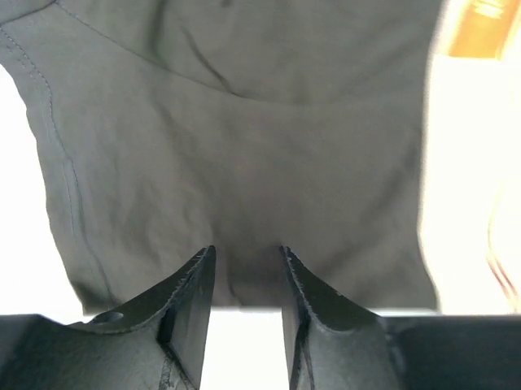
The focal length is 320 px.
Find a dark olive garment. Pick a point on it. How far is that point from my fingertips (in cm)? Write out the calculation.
Where the fingertips would meet: pixel (248, 250), depth ≈ 14.8 cm
Dark olive garment: pixel (247, 127), depth ≈ 14.8 cm
Ahead = object depth - fingertip depth = 14.8 - 14.8 = 0.0 cm
Right of the fingertips ≈ -0.1 cm
Down from the fingertips ≈ -5.7 cm
Distance = √(ahead² + right² + down²) = √(0.0² + (-0.1)² + (-5.7)²) = 5.7 cm
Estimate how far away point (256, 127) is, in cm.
14.8
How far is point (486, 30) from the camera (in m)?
0.13
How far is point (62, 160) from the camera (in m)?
0.15
